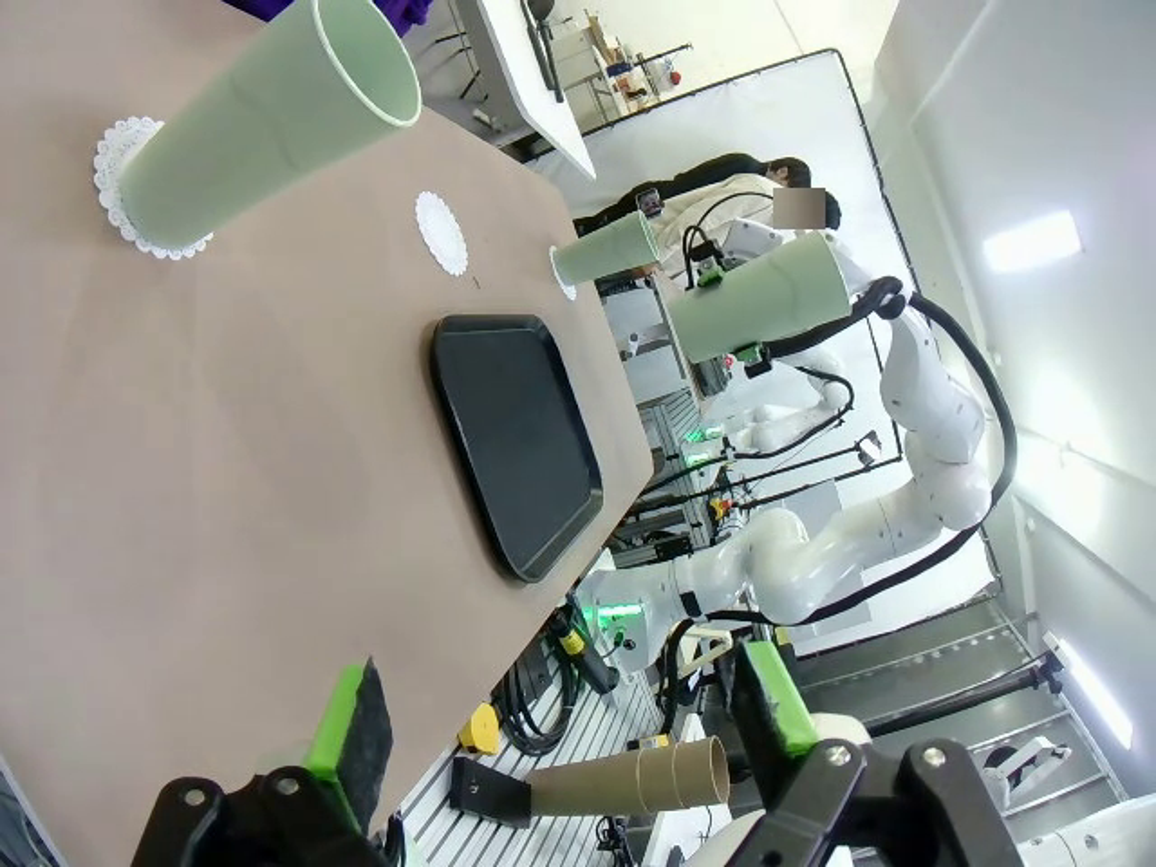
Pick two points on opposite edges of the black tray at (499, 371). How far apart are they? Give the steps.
Actual span ≈ 27.8 cm
Opposite edges: (479, 316), (561, 555)
Span in the image = √((561 − 479)² + (555 − 316)²) = 253 px
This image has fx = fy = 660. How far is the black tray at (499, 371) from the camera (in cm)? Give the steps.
Distance = focal length × actual span ÷ span in the image = 660 × 27.8 ÷ 253 = 72.5 cm
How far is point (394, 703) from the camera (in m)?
0.38
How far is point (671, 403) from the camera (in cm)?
255.4
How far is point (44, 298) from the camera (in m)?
0.22
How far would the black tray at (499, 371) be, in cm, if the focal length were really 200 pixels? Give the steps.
Distance = focal length × actual span ÷ span in the image = 200 × 27.8 ÷ 253 = 22.0 cm
